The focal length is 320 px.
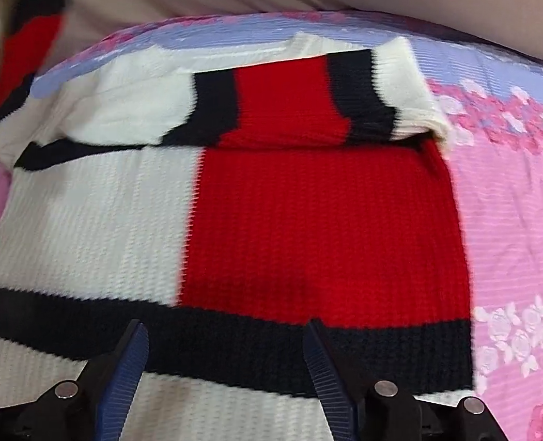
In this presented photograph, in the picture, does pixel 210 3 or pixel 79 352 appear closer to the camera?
pixel 79 352

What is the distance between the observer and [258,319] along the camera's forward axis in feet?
0.626

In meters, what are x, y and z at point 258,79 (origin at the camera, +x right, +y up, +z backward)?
(-0.010, 0.151, -0.321)

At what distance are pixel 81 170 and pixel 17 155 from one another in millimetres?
129

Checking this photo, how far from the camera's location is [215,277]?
207 mm

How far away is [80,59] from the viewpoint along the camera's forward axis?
46.3cm

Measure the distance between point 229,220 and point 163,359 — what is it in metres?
0.108

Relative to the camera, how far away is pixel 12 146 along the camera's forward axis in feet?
1.020

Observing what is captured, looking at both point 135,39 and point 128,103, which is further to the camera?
point 135,39

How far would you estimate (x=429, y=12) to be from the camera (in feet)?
1.333

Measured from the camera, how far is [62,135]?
1.011 feet

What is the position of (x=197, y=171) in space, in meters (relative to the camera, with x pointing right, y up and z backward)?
(-0.061, 0.041, -0.260)

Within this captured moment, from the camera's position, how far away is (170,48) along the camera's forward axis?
0.419 m

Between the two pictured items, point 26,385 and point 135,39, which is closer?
point 26,385

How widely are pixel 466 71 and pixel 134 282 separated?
0.481 metres

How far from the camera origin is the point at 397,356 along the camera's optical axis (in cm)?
17.4

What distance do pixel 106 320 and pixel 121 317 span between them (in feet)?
0.040
